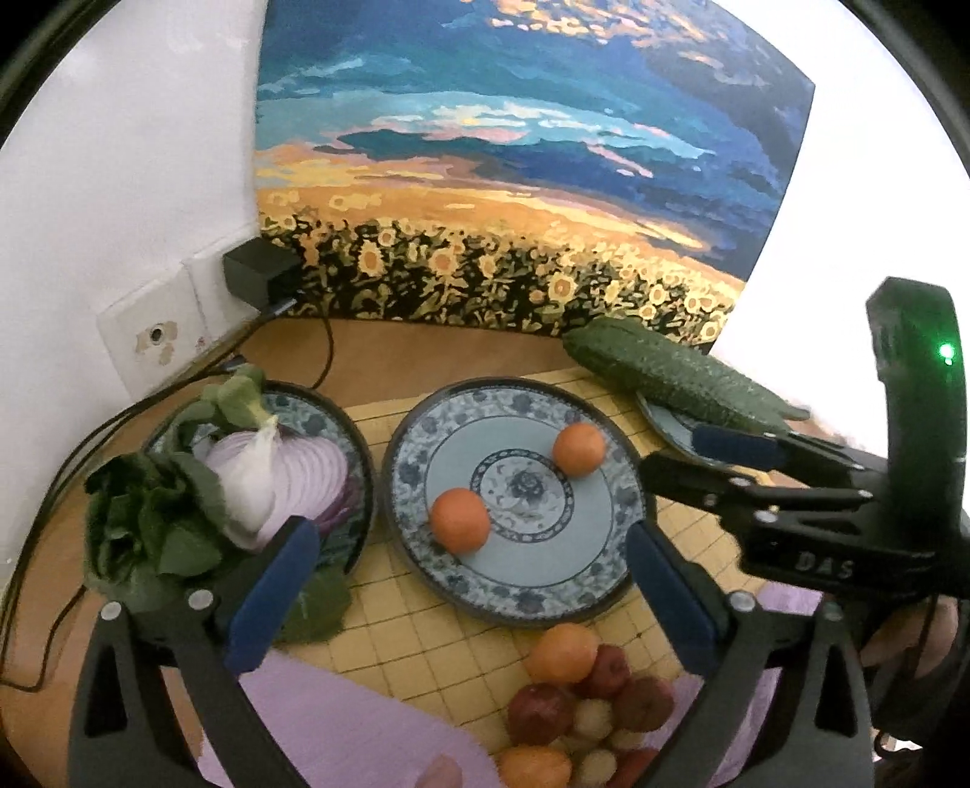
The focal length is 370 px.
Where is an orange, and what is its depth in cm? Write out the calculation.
Location: (459, 520)
Endpoints: (449, 489), (470, 552)
Apparent span = sqrt((470 - 449)^2 + (552 - 489)^2) = 66 px
True span ≈ 3.4 cm
Depth = focal length * true span / apparent span = 370 * 3.4 / 66 = 19.1 cm
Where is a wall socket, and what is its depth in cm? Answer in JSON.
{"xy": [156, 348], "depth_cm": 21.8}
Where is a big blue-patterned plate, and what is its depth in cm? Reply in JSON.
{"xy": [550, 562], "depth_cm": 20.2}
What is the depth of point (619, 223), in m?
0.276
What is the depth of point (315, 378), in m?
0.281
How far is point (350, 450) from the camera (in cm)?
22.1
